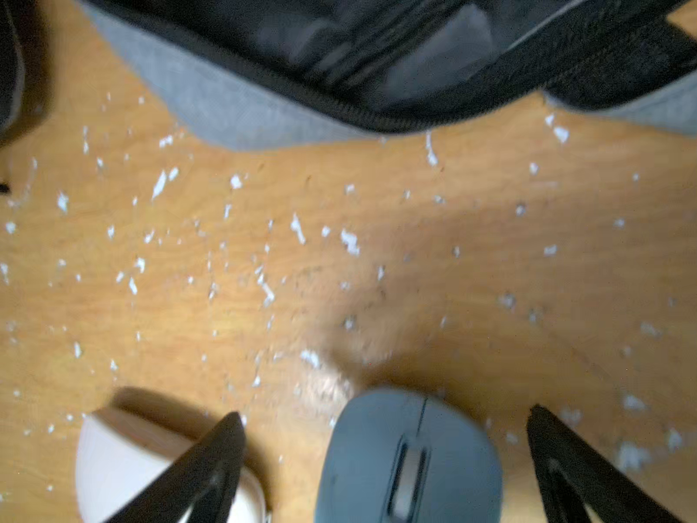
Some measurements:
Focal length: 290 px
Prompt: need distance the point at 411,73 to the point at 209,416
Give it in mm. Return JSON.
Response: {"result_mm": 170}

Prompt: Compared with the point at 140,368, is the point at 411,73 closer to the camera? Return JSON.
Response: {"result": true}

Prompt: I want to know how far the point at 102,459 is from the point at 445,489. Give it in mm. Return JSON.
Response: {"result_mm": 164}

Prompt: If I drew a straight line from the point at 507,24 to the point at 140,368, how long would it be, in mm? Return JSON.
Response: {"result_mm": 220}

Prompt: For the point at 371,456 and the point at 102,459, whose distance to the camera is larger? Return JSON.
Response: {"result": "point at 102,459"}

